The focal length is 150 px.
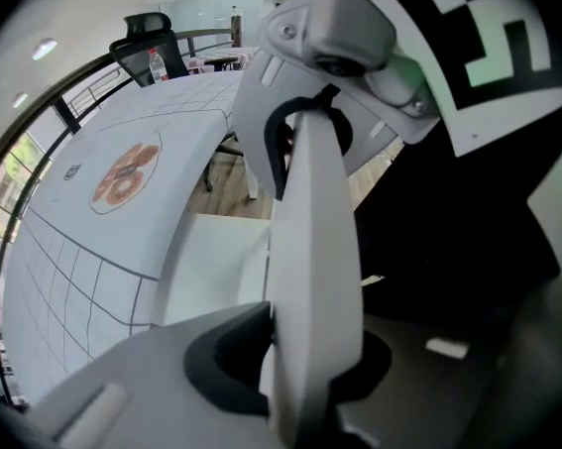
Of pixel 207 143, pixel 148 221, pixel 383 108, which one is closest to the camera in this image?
pixel 383 108

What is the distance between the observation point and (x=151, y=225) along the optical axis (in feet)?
0.438

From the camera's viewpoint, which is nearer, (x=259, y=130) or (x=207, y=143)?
(x=259, y=130)

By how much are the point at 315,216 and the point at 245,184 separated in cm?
108.2

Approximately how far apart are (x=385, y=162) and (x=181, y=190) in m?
1.825

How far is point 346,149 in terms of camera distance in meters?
0.105

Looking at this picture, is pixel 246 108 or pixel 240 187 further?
pixel 240 187

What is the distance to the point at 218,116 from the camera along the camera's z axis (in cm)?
23.9

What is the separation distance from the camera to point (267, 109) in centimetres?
8.3

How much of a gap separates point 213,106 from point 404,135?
0.340 metres

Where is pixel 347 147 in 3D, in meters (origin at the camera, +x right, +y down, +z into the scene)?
(0.051, -0.060, 0.103)

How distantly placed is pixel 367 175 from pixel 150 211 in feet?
4.889

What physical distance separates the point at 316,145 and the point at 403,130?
0.072 metres

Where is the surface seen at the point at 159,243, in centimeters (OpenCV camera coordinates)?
(-13.4, 2.0, 13.7)

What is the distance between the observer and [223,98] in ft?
0.896

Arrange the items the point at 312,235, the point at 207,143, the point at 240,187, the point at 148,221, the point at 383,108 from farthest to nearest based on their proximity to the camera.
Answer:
the point at 240,187 → the point at 207,143 → the point at 148,221 → the point at 383,108 → the point at 312,235

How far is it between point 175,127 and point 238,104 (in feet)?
0.760

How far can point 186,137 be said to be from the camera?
200mm

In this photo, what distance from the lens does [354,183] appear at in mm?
1159

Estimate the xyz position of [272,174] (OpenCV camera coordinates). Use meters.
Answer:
(-0.007, -0.042, 0.122)

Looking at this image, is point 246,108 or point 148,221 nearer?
point 246,108

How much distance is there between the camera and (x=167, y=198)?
0.503 ft

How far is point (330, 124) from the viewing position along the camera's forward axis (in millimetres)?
87
